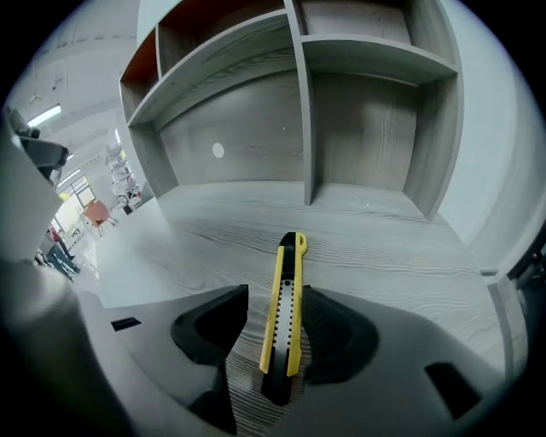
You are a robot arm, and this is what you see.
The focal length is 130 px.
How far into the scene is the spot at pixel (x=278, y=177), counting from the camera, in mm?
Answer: 348 millimeters
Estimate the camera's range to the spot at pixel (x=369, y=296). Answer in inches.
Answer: 3.8 inches
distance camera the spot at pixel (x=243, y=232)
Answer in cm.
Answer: 19.7 centimeters
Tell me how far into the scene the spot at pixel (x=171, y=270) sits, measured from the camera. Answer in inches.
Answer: 6.0 inches
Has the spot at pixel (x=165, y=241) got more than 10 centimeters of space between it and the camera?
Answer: Yes
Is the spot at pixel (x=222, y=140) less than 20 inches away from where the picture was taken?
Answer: Yes
